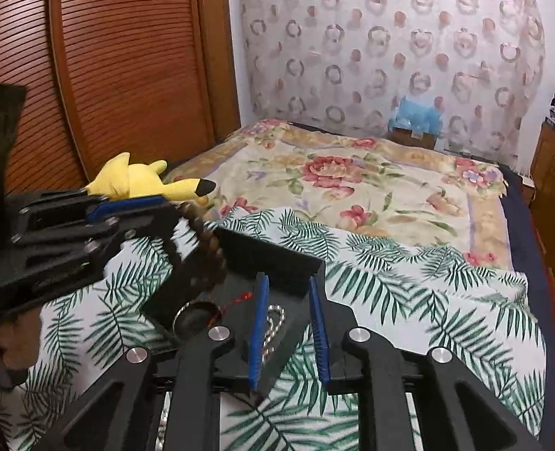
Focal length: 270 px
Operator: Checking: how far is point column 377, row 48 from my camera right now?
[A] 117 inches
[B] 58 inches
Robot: [B]
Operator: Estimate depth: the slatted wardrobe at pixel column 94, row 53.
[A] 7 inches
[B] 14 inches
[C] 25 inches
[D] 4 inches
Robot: [C]
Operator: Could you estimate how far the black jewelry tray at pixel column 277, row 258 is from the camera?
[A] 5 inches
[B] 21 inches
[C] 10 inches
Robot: [C]
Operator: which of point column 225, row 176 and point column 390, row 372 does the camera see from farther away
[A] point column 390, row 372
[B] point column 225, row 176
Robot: [B]
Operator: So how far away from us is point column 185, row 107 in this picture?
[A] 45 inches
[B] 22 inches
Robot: [A]
